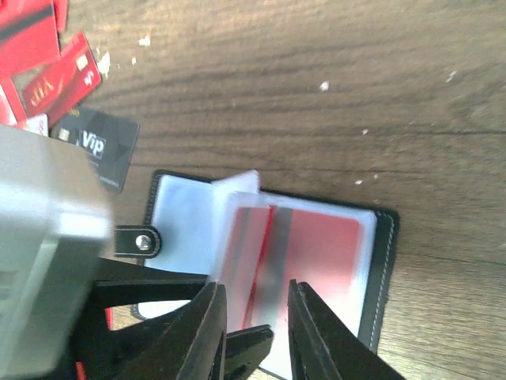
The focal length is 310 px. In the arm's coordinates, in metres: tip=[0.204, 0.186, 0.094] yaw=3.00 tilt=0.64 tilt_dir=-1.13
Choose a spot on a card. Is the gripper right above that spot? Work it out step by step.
Card: at (73, 77)
Spot straight below the gripper: (313, 264)
Error right in the picture: about -0.197 m
Error up in the picture: about 0.141 m
Picture right, in the arm's axes = (cos(yaw), sin(yaw)) = (cos(3.00), sin(3.00)) = (-0.990, 0.141)
Picture up, in the arm's axes = (-sin(yaw), cos(yaw)) = (-0.141, -0.990)
Move = error right * picture right + error up * picture up = -0.197 * (-0.990, 0.141) + 0.141 * (-0.141, -0.990) = (0.175, -0.167) m
New position = tip + move = (0.204, 0.186) + (0.175, -0.167) = (0.379, 0.019) m
Length of the move = sqrt(0.175^2 + (-0.167)^2) = 0.242 m
Lined up (within 0.02 m)? 0.242 >= 0.02, so no
